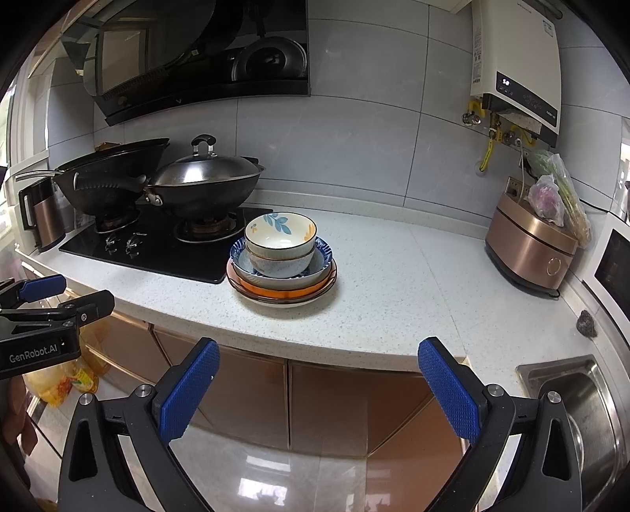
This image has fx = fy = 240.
The distance between the lens and the point at x=301, y=390 is 16.9 in.
From where the picture was taken, the point at x=337, y=85 is about 22.5 in away.
Relative to the point at x=411, y=335, the point at x=488, y=196 is further back by 12.9 in.
The point at x=482, y=345 is at a depth of 13.4 in.
